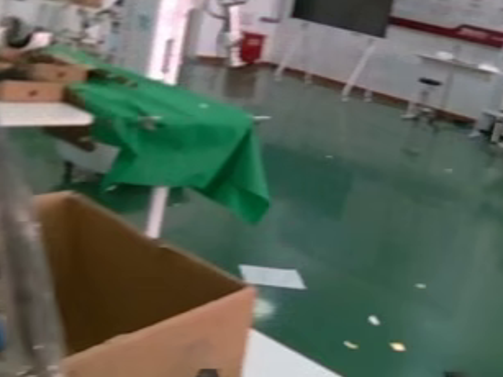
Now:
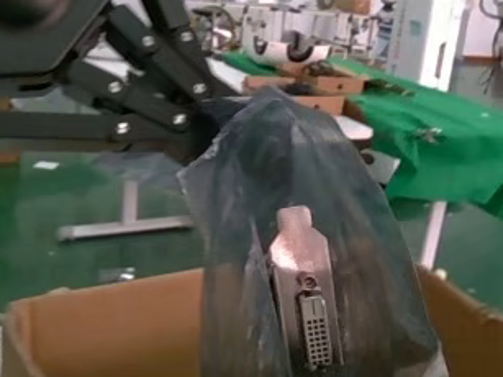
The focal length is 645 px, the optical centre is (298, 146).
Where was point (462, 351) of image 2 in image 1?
[143, 277]
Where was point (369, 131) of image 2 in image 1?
[88, 118]
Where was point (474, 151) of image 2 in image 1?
[192, 139]
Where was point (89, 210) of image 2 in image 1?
out of view
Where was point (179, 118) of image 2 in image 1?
out of view
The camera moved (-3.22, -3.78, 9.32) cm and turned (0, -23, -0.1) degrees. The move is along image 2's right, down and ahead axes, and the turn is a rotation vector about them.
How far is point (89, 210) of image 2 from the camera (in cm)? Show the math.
Match in image 1: out of view, so can't triangulate
Depth by eye ≈ 269.3 cm
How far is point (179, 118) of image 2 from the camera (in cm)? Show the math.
Match in image 1: out of view, so can't triangulate
Depth by eye ≈ 25.5 cm
